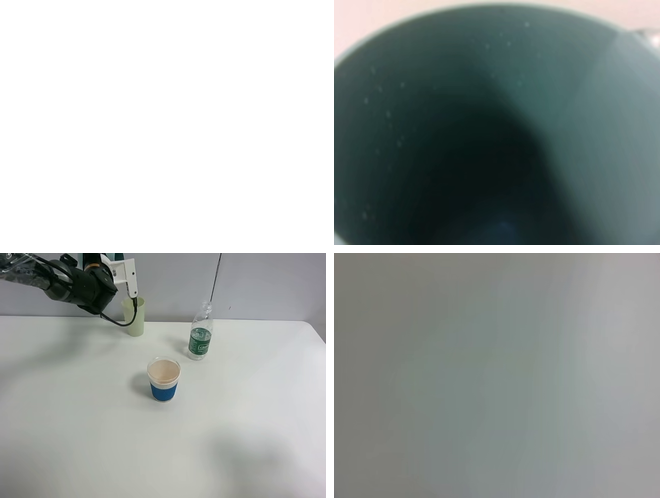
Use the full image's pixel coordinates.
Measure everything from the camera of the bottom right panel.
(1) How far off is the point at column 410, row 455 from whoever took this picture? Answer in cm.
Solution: 34.3 cm
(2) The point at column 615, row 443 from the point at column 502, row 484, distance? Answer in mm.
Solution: 102 mm
